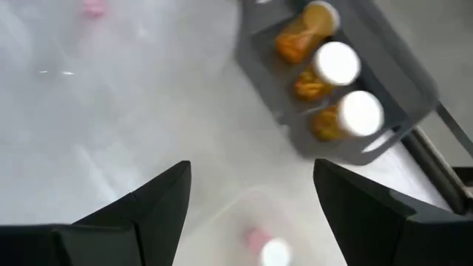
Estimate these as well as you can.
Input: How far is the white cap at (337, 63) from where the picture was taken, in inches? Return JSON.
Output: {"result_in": 9.3}
